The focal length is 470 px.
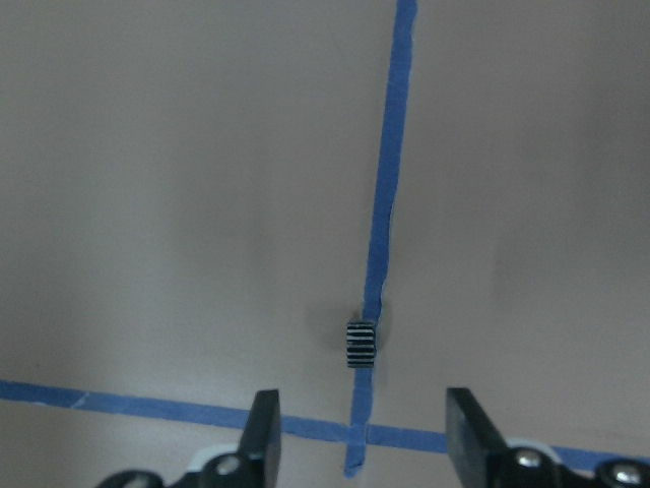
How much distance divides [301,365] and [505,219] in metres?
0.118

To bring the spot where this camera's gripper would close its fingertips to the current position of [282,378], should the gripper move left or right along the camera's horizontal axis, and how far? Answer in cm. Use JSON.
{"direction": "left", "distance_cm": 3.3}

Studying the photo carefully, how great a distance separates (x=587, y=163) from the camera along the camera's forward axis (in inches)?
8.43

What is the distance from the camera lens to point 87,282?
0.769ft

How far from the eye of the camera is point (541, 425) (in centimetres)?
22.1

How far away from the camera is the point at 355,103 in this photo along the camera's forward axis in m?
0.221

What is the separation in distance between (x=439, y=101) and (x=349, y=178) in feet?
0.177

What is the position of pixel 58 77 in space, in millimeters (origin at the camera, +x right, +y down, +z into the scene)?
(-132, -82, 231)

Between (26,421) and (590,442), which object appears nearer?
(590,442)

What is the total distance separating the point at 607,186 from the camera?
8.43 inches

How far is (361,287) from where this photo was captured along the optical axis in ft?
0.736

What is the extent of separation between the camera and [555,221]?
21.6 centimetres

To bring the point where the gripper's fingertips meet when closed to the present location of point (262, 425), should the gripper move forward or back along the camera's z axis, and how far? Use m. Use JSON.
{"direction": "back", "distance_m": 0.029}

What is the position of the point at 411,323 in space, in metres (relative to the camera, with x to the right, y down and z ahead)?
(0.040, 0.038, 0.223)

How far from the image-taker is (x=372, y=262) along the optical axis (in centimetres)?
22.3

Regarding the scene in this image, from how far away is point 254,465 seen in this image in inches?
4.48

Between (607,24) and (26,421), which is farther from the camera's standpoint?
(26,421)

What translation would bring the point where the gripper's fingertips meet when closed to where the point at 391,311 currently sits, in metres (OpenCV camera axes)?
(0.019, -0.026, 0.064)

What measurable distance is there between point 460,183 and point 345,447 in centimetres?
13.7

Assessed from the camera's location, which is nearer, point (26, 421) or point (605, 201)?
point (605, 201)

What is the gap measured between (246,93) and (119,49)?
2.60 inches

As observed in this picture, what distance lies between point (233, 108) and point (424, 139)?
9.1 cm

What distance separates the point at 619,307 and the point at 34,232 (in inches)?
11.15

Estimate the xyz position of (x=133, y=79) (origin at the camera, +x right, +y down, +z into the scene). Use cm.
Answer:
(-9.3, -7.9, 22.8)

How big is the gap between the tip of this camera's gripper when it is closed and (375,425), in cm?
7.4
